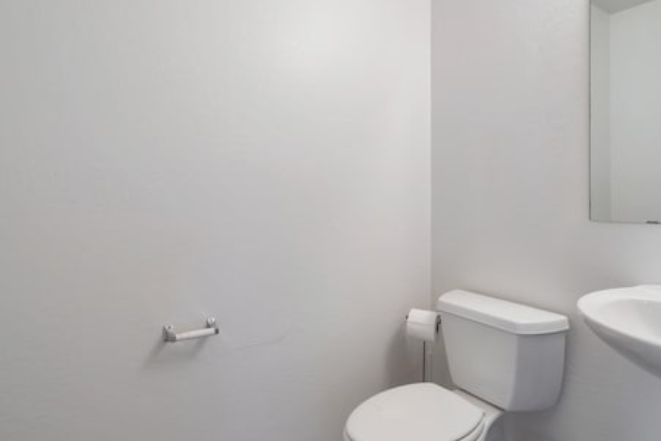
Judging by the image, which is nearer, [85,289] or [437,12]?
[85,289]

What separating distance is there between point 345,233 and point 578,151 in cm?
89

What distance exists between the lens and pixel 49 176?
119 cm

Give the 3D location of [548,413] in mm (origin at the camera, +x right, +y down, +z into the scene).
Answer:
(795, 701, 1486)

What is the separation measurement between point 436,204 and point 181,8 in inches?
49.7

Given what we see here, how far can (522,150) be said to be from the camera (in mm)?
1519

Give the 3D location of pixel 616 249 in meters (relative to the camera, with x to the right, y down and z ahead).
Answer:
(0.90, 0.09, 1.27)

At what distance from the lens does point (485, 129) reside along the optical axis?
5.42 ft

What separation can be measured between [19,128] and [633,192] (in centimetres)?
176

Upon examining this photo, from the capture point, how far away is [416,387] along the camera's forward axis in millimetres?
1480

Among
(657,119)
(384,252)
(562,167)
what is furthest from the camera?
(384,252)

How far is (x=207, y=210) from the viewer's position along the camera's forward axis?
1.42m

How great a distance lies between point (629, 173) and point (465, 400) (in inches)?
35.1

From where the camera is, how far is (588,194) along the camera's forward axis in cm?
133

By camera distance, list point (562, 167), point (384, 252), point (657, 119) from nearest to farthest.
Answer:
point (657, 119) < point (562, 167) < point (384, 252)

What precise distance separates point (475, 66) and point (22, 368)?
1.84 meters

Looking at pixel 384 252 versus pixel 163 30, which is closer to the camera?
pixel 163 30

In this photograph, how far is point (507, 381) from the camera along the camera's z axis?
137cm

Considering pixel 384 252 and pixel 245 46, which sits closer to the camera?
pixel 245 46

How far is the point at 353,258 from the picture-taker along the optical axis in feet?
5.68

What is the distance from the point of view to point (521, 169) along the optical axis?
1527 mm

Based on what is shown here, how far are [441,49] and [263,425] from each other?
1.71 metres

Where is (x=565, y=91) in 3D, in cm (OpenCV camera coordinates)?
(80, -44, 138)
